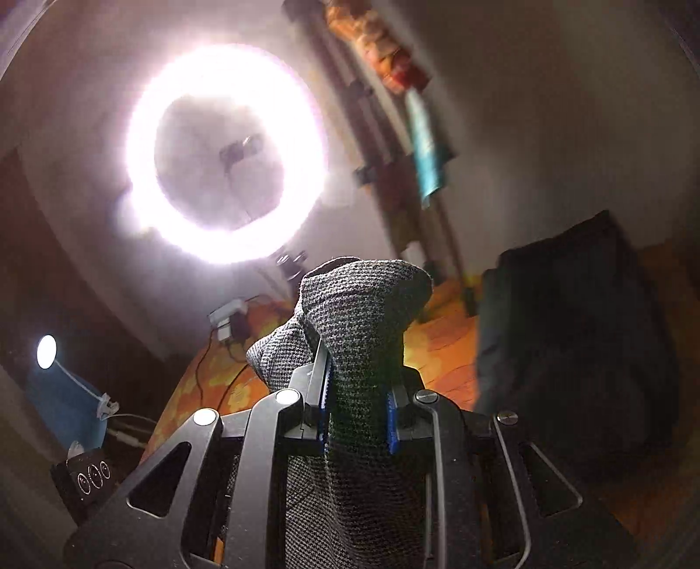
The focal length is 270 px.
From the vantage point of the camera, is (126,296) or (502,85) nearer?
(502,85)

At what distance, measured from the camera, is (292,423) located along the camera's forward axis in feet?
0.23

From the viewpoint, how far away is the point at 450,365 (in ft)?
1.08

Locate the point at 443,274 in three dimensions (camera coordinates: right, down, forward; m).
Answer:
(0.155, -0.008, 0.435)

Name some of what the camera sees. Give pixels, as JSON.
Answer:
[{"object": "glaring ring light", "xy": [228, 153]}, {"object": "small lamp", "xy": [46, 350]}]

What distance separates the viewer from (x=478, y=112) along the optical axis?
25.5cm

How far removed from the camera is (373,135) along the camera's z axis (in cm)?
25.2

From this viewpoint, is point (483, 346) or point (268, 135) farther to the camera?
point (268, 135)

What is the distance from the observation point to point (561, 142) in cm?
23.1

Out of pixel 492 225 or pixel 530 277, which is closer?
pixel 530 277

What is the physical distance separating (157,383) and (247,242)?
1.80m

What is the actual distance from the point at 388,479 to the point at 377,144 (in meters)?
0.28

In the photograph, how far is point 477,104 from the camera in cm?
24.9

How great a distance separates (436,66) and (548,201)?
23.3cm

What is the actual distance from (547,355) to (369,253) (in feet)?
1.06

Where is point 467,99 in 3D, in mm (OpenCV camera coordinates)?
(139, -214, 248)

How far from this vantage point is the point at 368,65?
19.7 cm

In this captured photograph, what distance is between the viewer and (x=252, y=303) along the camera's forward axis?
26.62 inches
